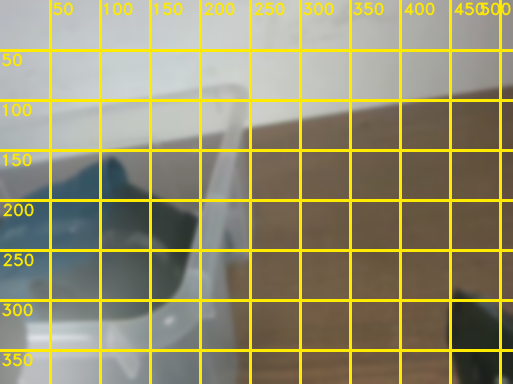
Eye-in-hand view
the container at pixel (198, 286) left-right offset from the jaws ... Left: 9mm
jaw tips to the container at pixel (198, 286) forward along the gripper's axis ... 58mm
